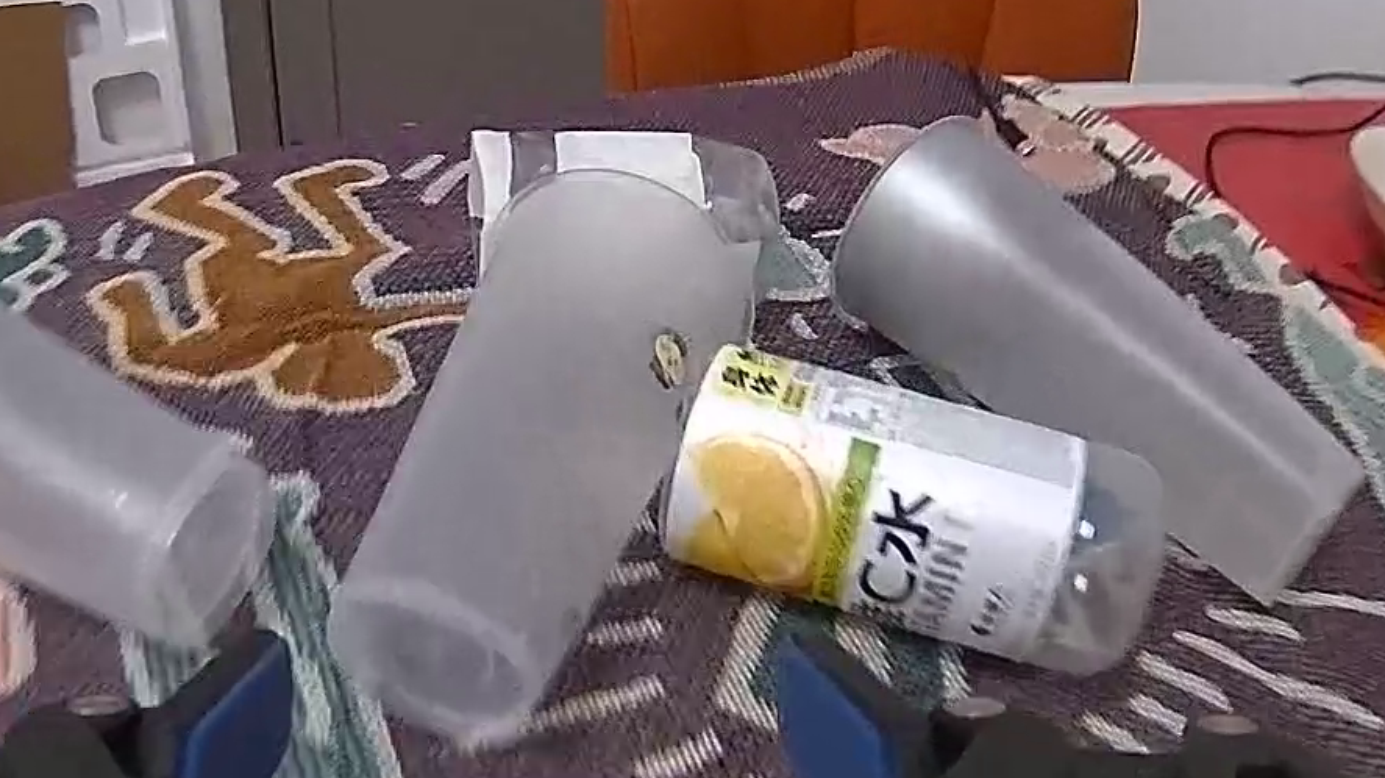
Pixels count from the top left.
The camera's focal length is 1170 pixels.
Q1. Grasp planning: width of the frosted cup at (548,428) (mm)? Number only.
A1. 64

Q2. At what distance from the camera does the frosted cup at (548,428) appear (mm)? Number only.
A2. 296

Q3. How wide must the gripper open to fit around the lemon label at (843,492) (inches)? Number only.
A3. 2.3

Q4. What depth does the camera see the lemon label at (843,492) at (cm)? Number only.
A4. 28.1

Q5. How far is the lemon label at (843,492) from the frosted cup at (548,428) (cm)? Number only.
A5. 7.6

